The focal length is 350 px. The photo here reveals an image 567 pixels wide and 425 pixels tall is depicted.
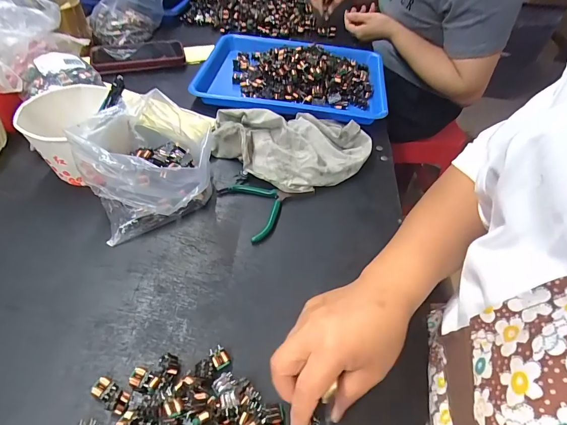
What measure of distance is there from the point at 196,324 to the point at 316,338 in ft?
0.44

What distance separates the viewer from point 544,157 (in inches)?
8.09

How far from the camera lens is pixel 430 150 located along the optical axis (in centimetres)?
101.6

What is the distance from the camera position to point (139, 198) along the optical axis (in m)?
0.38

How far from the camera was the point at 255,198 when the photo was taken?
45.6 centimetres

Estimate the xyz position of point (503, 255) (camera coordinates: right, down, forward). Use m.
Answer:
(0.149, 0.029, 0.237)

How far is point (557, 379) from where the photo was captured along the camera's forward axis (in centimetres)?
17.0

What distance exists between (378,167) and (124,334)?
15.39 inches

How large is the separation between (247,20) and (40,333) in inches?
26.75

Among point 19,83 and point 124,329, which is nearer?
point 124,329

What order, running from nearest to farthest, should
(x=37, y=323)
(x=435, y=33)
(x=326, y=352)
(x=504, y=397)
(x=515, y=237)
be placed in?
1. (x=504, y=397)
2. (x=515, y=237)
3. (x=326, y=352)
4. (x=37, y=323)
5. (x=435, y=33)

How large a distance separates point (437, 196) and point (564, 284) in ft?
0.62

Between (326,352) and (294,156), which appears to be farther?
(294,156)

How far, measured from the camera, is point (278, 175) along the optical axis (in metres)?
0.47

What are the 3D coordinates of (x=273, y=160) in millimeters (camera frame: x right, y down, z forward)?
(-13, -70, 473)

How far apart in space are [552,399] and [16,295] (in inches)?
17.18

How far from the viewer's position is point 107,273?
0.38 metres

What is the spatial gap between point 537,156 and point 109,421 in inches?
14.30

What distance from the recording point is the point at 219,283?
374 millimetres

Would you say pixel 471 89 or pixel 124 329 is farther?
pixel 471 89

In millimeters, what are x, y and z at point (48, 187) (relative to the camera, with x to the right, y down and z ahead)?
(-294, -32, 439)

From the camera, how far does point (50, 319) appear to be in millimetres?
338

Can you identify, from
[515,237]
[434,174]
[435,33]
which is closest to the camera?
[515,237]
